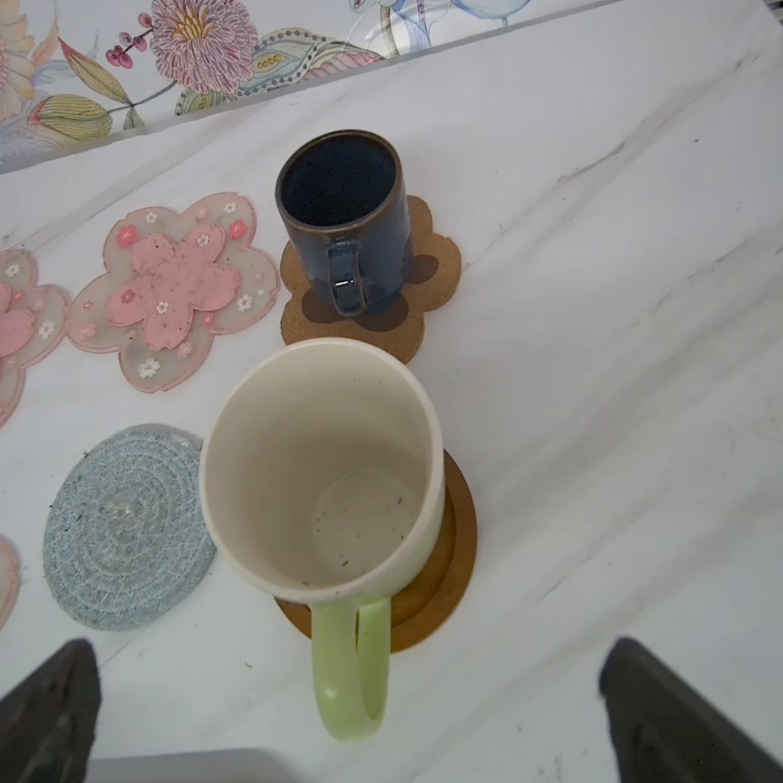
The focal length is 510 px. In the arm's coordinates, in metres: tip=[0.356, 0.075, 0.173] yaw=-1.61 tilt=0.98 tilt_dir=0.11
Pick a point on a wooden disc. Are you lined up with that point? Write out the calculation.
Wooden disc: at (427, 599)
Spot straight below the gripper: (415, 668)
Gap right in the image ~ 0.008 m
Gap up in the image ~ 0.026 m
Image right, in the arm's axes = (cos(yaw), sin(yaw)) = (cos(-1.61), sin(-1.61)) = (-0.039, -0.999)
Image up, in the arm's axes = (-sin(yaw), cos(yaw)) = (0.999, -0.039)
Move = gap right * image right + gap up * image up = 0.008 * (-0.039, -0.999) + 0.026 * (0.999, -0.039) = (0.026, -0.009) m
Target = tip + move = (0.356, 0.075) + (0.026, -0.009) = (0.382, 0.066) m
Length of the move = sqrt(0.026**2 + (-0.009)**2) = 0.028 m
Lined up (within 0.02 m)? 0.028 >= 0.02, so no
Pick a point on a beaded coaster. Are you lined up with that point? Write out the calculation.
Beaded coaster: at (128, 542)
Spot straight below the gripper: (415, 668)
Gap right in the image ~ -0.154 m
Gap up in the image ~ 0.059 m
Image right, in the arm's axes = (cos(yaw), sin(yaw)) = (cos(-1.61), sin(-1.61)) = (-0.039, -0.999)
Image up, in the arm's axes = (-sin(yaw), cos(yaw)) = (0.999, -0.039)
Move = gap right * image right + gap up * image up = -0.154 * (-0.039, -0.999) + 0.059 * (0.999, -0.039) = (0.065, 0.152) m
Target = tip + move = (0.356, 0.075) + (0.065, 0.152) = (0.421, 0.227) m
Length of the move = sqrt(0.065**2 + 0.152**2) = 0.165 m
Lined up (within 0.02 m)? 0.165 >= 0.02, so no
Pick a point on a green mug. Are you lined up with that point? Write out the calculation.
Green mug: at (321, 453)
Spot straight below the gripper: (415, 668)
Gap right in the image ~ -0.034 m
Gap up in the image ~ 0.084 m
Image right, in the arm's axes = (cos(yaw), sin(yaw)) = (cos(-1.61), sin(-1.61)) = (-0.039, -0.999)
Image up, in the arm's axes = (-sin(yaw), cos(yaw)) = (0.999, -0.039)
Move = gap right * image right + gap up * image up = -0.034 * (-0.039, -0.999) + 0.084 * (0.999, -0.039) = (0.085, 0.031) m
Target = tip + move = (0.356, 0.075) + (0.085, 0.031) = (0.441, 0.106) m
Length of the move = sqrt(0.085**2 + 0.031**2) = 0.090 m
Lined up (within 0.02 m)? 0.090 >= 0.02, so no
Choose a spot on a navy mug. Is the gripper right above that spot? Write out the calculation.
Navy mug: at (341, 180)
Spot straight below the gripper: (415, 668)
Gap right in the image ~ -0.019 m
Gap up in the image ~ 0.219 m
Image right, in the arm's axes = (cos(yaw), sin(yaw)) = (cos(-1.61), sin(-1.61)) = (-0.039, -0.999)
Image up, in the arm's axes = (-sin(yaw), cos(yaw)) = (0.999, -0.039)
Move = gap right * image right + gap up * image up = -0.019 * (-0.039, -0.999) + 0.219 * (0.999, -0.039) = (0.220, 0.010) m
Target = tip + move = (0.356, 0.075) + (0.220, 0.010) = (0.576, 0.085) m
Length of the move = sqrt(0.220**2 + 0.010**2) = 0.220 m
Lined up (within 0.02 m)? 0.220 >= 0.02, so no
